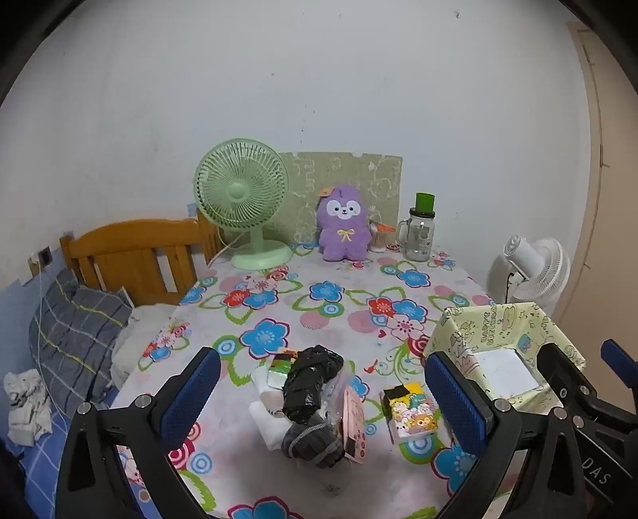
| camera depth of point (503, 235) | 30.1 inches |
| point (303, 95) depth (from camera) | 22.2 inches |
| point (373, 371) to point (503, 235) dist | 32.8 inches |
